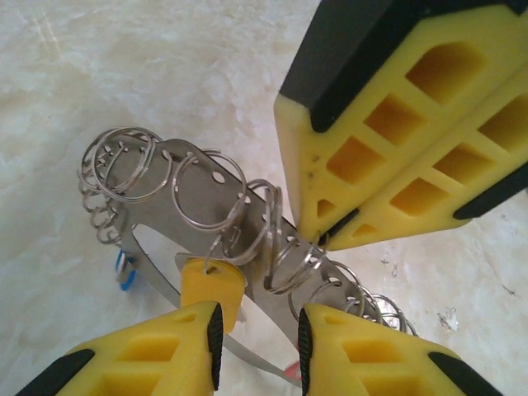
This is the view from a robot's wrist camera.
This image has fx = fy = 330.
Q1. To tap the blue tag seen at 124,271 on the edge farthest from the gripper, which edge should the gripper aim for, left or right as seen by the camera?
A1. Left

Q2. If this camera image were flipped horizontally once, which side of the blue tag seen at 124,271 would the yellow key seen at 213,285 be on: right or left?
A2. Left

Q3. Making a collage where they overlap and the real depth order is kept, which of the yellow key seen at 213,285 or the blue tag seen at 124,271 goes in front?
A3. The yellow key

